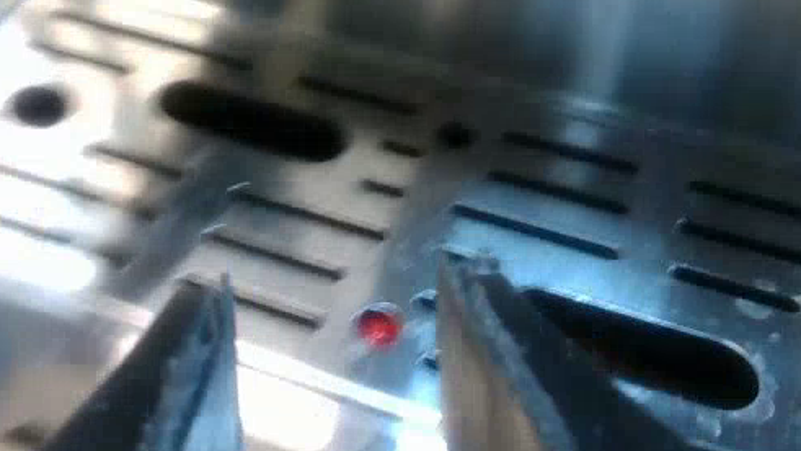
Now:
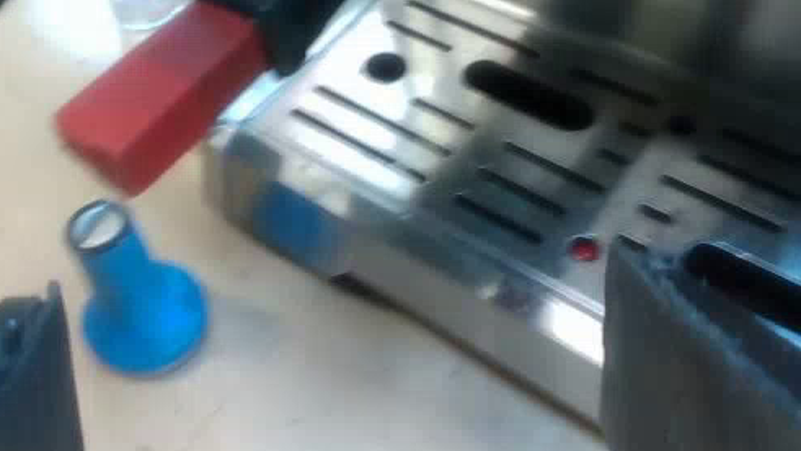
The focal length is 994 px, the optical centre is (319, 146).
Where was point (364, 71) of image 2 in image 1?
[8, 114]
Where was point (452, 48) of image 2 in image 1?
[131, 69]
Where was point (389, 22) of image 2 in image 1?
[32, 43]
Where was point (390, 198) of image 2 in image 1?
[75, 296]
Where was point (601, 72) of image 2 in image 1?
[337, 79]
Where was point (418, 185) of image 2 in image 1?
[114, 271]
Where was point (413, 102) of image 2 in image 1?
[88, 150]
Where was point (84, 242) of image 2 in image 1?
out of view
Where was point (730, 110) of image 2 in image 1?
[506, 108]
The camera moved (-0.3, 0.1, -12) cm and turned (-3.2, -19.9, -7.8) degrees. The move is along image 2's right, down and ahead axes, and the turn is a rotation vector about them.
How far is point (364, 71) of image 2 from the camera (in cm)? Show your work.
In image 1: (8, 114)
Lens distortion: small
Corrected for the turn = (8, 114) rotated by (3.2, 19.9, 7.8) degrees = (372, 43)
Shift in y = 43 - 71 = -28 px
Pixels from centre = 43 - 146 = -103 px
Depth = (focal length * move down - pixels from centre * move ahead) / shift = (994 * 0.1 - (-103) * (-12)) / (-28) = (99.4 - 1236) / (-28) = -1136.6 / (-28) = 40.6 cm
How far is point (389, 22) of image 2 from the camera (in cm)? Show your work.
In image 1: (32, 43)
Lens distortion: small
Corrected for the turn = (32, 43) rotated by (3.2, 19.9, 7.8) degrees = (403, -23)
Shift in y = -23 - 22 = -45 px
Pixels from centre = -23 - 146 = -169 px
Depth = (focal length * move down - pixels from centre * move ahead) / shift = (994 * 0.1 - (-169) * (-12)) / (-45) = (99.4 - 2028) / (-45) = -1928.6 / (-45) = 42.9 cm
